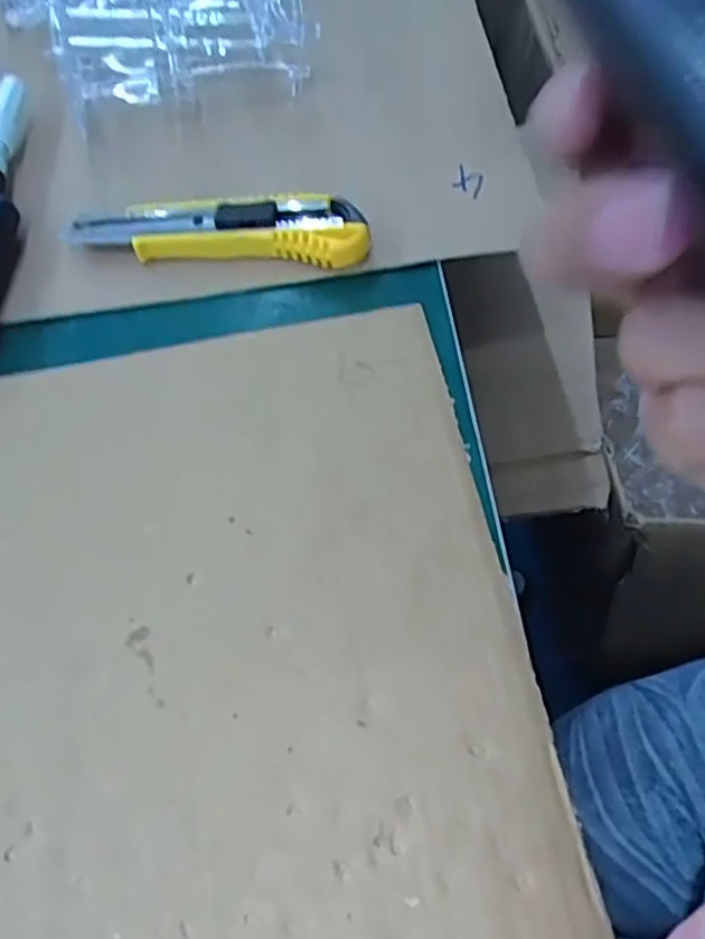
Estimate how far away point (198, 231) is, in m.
0.352
